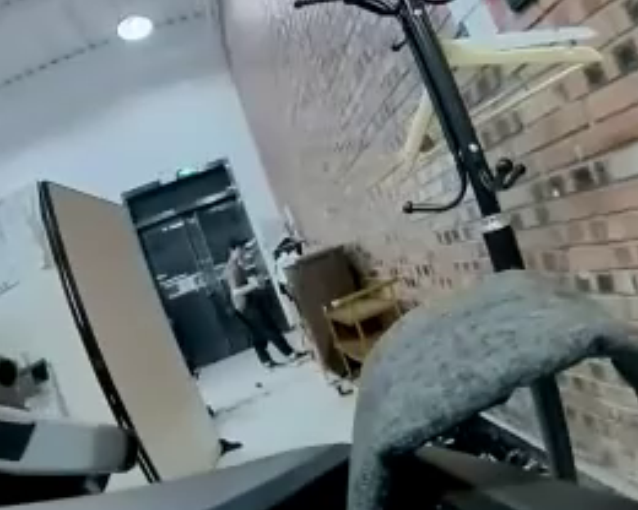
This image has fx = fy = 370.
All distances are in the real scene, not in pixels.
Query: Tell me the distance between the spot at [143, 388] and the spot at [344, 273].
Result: 147 centimeters
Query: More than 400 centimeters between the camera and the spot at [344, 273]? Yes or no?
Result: No
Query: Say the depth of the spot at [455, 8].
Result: 82 centimeters
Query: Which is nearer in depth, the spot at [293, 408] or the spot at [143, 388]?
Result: The spot at [143, 388]
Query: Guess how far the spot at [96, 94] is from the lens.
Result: 575 centimeters
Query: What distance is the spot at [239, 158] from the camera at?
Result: 606 centimeters
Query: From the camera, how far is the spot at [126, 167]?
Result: 580 centimeters
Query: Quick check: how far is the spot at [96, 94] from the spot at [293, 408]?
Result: 611 centimeters
